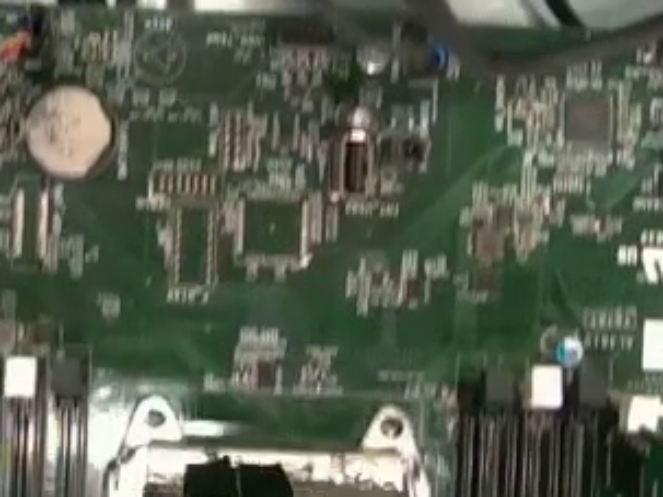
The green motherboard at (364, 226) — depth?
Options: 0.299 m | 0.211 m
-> 0.211 m
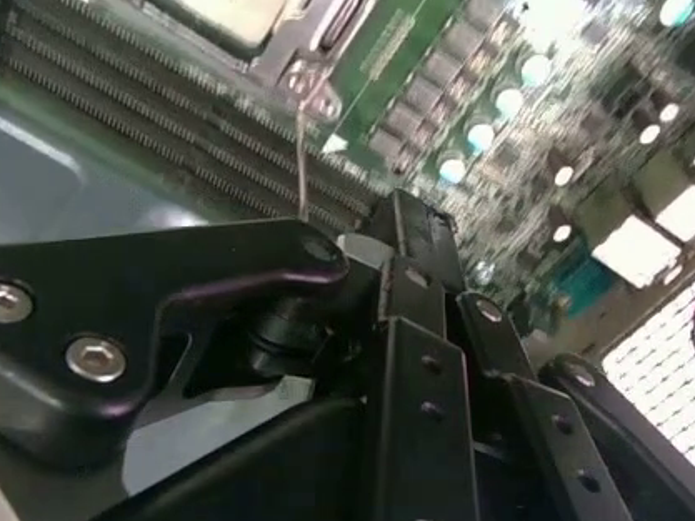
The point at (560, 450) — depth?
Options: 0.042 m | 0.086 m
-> 0.086 m
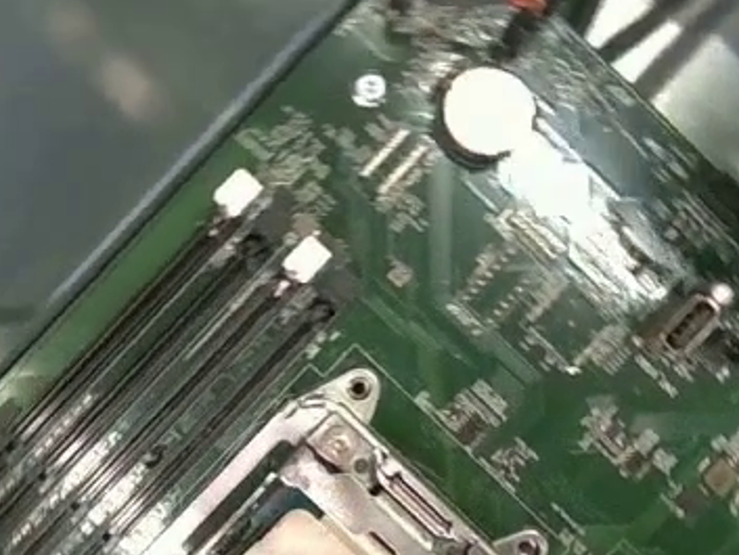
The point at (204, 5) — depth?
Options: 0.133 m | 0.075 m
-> 0.133 m
